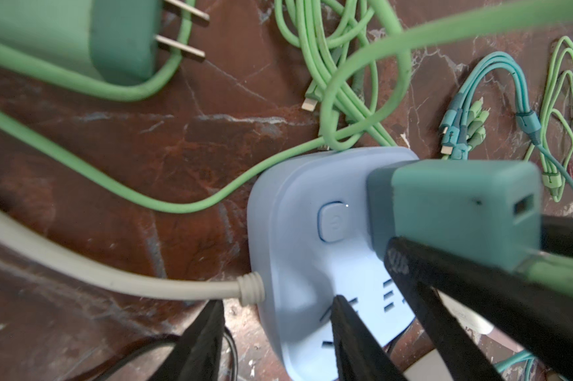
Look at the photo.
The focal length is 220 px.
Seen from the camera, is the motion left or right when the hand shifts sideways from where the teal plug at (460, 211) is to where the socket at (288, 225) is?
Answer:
left
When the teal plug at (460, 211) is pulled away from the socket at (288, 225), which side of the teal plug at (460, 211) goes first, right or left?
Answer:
right
